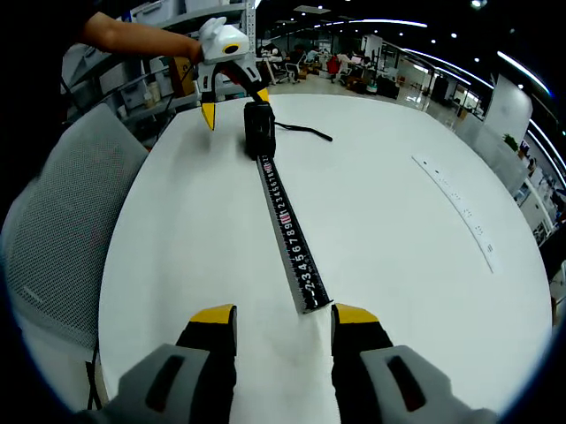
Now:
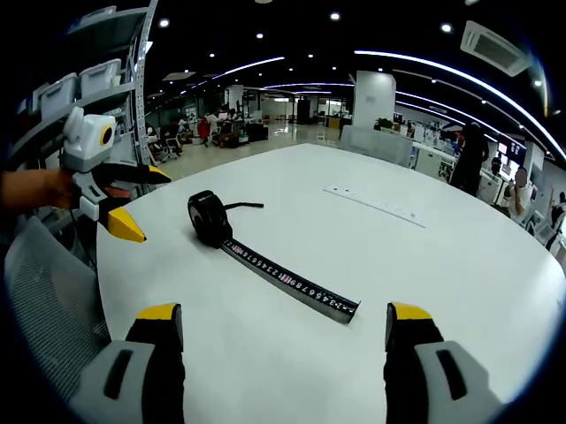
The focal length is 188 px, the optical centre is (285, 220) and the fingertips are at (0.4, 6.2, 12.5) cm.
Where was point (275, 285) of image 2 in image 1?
[271, 219]
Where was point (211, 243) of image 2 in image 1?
[250, 153]
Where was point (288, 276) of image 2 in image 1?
[289, 217]
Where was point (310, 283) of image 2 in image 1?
[302, 239]
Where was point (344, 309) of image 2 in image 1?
[310, 295]
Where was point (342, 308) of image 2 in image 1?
[311, 291]
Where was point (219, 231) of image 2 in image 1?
[262, 144]
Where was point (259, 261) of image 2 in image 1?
[276, 187]
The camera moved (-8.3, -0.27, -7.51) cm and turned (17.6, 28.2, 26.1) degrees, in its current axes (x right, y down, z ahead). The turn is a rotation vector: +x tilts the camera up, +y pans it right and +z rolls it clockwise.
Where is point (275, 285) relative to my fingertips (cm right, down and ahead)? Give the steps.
Match in image 1: (271, 219)
Lens distortion: small
With the camera's turn undone = (271, 219) rotated by (-17.6, -28.2, -26.1) degrees = (181, 316)
Disparity in x = 181 - 275 = -94 px
Pixels from centre = 181 - 285 = -104 px
Depth = (focal length * move right - pixels from centre * move ahead) / disparity = (188 * (-8.3) - (-104) * (-7.51)) / (-94) = (-1560.4 - 781.04) / (-94) = -2341.44 / (-94) = 24.9 cm
Right of the camera ≈ -1.3 cm
Down from the camera ≈ 9.1 cm
From the fingertips = (right, down, depth) - fingertips = (-1.3, 9.1, 24.9) - (0.4, 6.2, 12.5) = (-1.7, 2.9, 12.4) cm
Is that point where the fingertips would close? no
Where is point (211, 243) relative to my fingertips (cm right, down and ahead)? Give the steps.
Match in image 1: (250, 153)
Lens distortion: small
With the camera's turn undone = (250, 153) rotated by (-17.6, -28.2, -26.1) degrees = (121, 254)
Disparity in x = 121 - 211 = -90 px
Pixels from centre = 121 - 285 = -164 px
Depth = (focal length * move right - pixels from centre * move ahead) / disparity = (188 * (-8.3) - (-164) * (-7.51)) / (-90) = (-1560.4 - 1231.64) / (-90) = -2792.04 / (-90) = 31.0 cm
Right of the camera ≈ -12.9 cm
Down from the camera ≈ 4.1 cm
From the fingertips = (right, down, depth) - fingertips = (-12.9, 4.1, 31.0) - (0.4, 6.2, 12.5) = (-13.3, -2.1, 18.5) cm
Is that point where the fingertips would close? no
